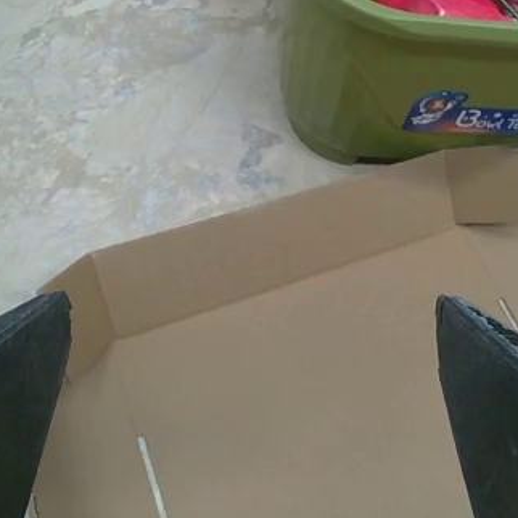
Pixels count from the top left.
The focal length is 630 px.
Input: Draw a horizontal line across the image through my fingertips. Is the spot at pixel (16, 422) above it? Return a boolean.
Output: false
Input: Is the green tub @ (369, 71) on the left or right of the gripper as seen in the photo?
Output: right
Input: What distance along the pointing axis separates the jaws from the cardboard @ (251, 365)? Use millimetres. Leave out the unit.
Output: 106
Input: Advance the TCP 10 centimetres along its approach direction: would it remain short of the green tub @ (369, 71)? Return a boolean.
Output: true
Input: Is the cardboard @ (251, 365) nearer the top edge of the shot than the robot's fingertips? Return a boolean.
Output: false
